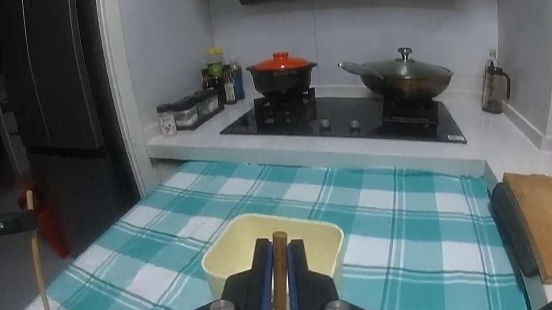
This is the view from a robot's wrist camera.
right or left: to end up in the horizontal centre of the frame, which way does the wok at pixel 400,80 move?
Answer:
Left.
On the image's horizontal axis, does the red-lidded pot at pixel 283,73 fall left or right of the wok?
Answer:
Left.
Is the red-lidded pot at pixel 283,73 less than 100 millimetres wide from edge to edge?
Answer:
No.
